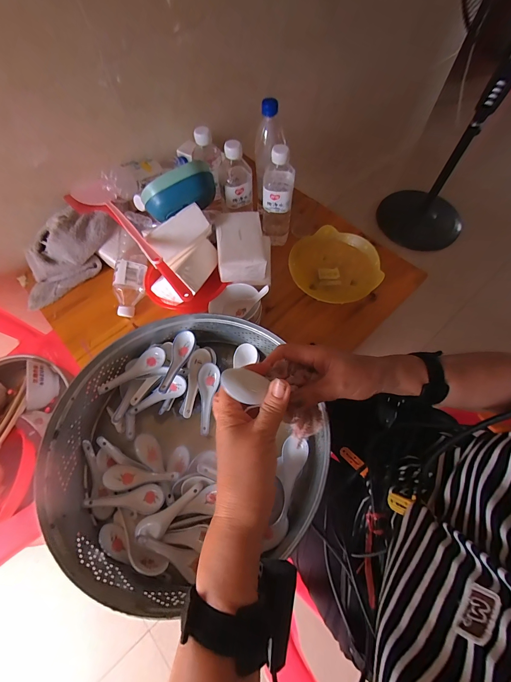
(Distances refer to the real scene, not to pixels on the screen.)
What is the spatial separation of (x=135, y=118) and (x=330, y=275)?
561mm

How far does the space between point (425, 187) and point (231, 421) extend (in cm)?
217.6

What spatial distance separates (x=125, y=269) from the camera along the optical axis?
1.906 ft

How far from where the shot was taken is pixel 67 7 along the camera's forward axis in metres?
0.483

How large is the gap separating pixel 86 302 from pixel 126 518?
0.449 m

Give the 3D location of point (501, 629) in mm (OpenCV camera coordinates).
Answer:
(154, 181, 181)

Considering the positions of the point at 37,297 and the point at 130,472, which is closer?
the point at 130,472

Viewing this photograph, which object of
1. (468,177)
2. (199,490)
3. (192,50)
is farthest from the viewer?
(468,177)

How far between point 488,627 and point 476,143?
155.0 cm

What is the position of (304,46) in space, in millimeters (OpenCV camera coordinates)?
(138, -835, 819)

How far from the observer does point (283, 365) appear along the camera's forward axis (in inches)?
12.60

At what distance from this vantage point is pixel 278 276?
642 mm

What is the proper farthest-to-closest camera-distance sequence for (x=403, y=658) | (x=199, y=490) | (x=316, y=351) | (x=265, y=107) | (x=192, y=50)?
(x=192, y=50) → (x=265, y=107) → (x=199, y=490) → (x=316, y=351) → (x=403, y=658)

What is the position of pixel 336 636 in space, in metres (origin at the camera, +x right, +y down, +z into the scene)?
(0.125, 0.456, 0.447)

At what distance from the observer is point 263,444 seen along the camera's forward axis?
0.251 m

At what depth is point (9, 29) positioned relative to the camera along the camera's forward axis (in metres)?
0.479

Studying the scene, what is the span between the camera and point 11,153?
57.6 cm

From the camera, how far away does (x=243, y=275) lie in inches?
22.12

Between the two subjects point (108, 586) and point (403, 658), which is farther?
point (108, 586)

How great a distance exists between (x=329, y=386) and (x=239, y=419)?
106 mm

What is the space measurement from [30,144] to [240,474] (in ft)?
2.496

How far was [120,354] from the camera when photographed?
500mm

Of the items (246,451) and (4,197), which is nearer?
(246,451)
